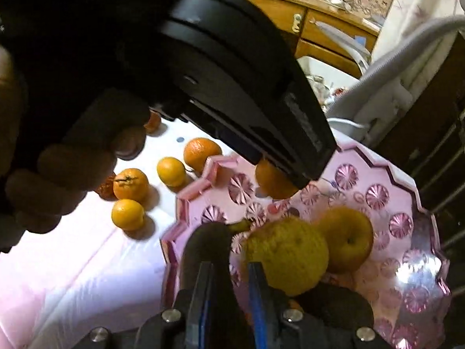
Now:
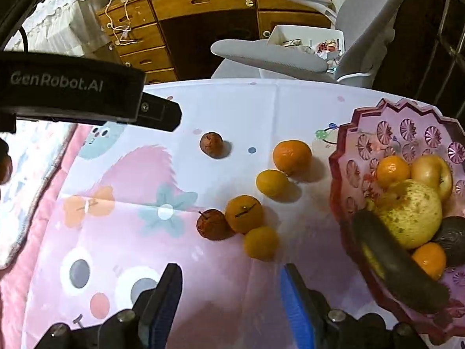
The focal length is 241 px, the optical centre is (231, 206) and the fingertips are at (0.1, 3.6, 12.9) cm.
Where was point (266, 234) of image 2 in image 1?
[132, 207]
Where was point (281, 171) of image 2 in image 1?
[184, 164]
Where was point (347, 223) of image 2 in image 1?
[184, 223]
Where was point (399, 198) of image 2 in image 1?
[266, 230]
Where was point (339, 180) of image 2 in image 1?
[207, 182]
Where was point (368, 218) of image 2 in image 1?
[212, 230]
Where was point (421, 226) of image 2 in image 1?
[274, 271]
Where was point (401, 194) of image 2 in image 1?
[271, 226]
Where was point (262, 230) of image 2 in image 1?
[128, 203]
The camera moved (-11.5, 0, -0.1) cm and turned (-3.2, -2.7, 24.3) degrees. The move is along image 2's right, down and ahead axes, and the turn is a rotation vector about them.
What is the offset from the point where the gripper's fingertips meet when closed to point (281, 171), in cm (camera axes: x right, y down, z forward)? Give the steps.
In image 1: (184, 164)
Lens distortion: small
Corrected for the turn = (184, 164) rotated by (3.2, 2.7, -24.3) degrees = (179, 172)
Parallax in x = 179 − 281 = -102 px
Pixels from centre = 179 − 231 = -52 px
Depth = (focal length × move right − pixels from centre × move ahead) / parallax = (241 × (-11.5) − (-52) × (-0.1)) / (-102) = (-2771.5 − 5.2) / (-102) = -2776.7 / (-102) = 27.2 cm
Right of the camera ≈ 5.9 cm
Down from the camera ≈ -4.0 cm
Offset = (right, down, depth) − fingertips = (5.9, -4.0, 27.2) − (0.1, 3.6, 12.9) = (5.8, -7.6, 14.3) cm
Between the fingers? no
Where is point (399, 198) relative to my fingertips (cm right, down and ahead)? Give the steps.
In image 1: (266, 230)
Lens distortion: too large to triangulate
Estimated depth ≈ 18.3 cm
Right of the camera ≈ 15.5 cm
Down from the camera ≈ -0.7 cm
Offset = (right, down, depth) − fingertips = (15.5, -0.7, 18.3) − (0.1, 3.6, 12.9) = (15.4, -4.3, 5.4) cm
Between the fingers? no
